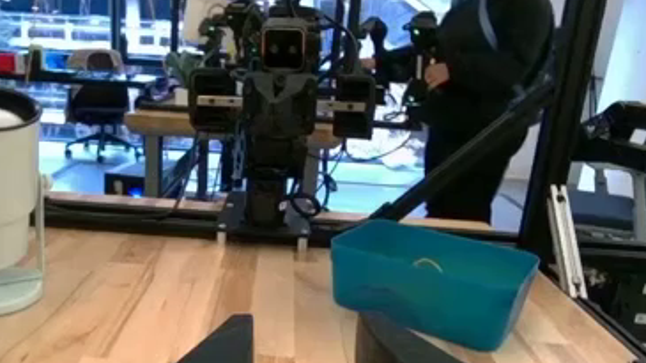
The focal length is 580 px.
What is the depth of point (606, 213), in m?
2.224
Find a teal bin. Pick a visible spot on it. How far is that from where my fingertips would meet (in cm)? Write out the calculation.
Where the fingertips would meet: pixel (311, 340), depth ≈ 11.0 cm
Teal bin: pixel (441, 280), depth ≈ 52.3 cm
Forward = object depth − fingertip depth = 52.3 − 11.0 = 41.3 cm
Right of the fingertips ≈ 15.7 cm
Down from the fingertips ≈ 1.8 cm
Total distance = √(forward² + right² + down²) = √(41.3² + 15.7² + 1.8²) = 44.2 cm
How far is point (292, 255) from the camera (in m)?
0.736
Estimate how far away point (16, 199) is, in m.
0.517
